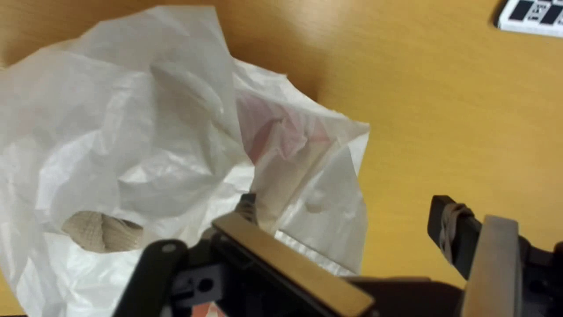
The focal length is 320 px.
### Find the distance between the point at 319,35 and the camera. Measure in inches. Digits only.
12.4

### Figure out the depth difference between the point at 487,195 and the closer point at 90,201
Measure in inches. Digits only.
16.6

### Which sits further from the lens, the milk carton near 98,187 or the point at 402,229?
no milk carton in view

